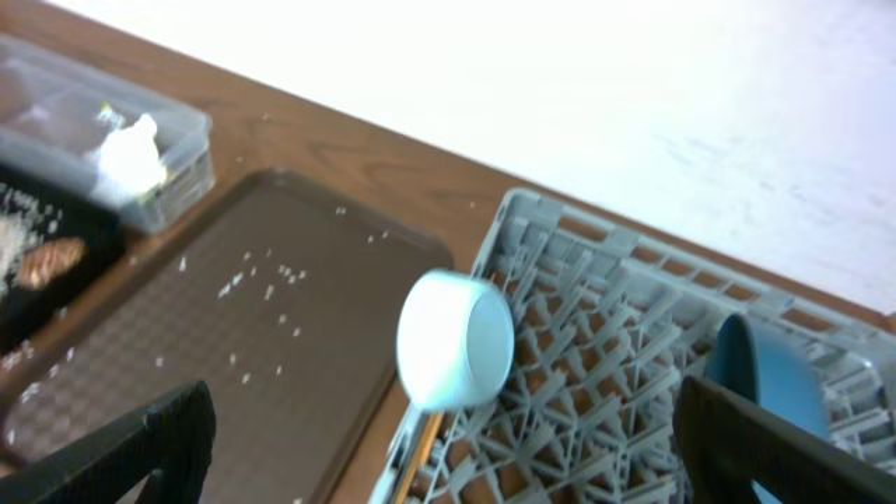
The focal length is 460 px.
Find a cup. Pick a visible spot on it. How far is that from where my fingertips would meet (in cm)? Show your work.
Where the fingertips would meet: pixel (442, 416), depth ≈ 9.5 cm
Cup: pixel (455, 322), depth ≈ 34.1 cm
Forward = object depth - fingertip depth = 34.1 - 9.5 = 24.6 cm
Right of the fingertips ≈ 0.9 cm
Down from the fingertips ≈ 2.0 cm
Total distance = √(forward² + right² + down²) = √(24.6² + 0.9² + 2.0²) = 24.7 cm
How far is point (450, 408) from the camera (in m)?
0.359
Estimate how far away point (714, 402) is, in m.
0.081
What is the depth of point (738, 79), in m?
0.526
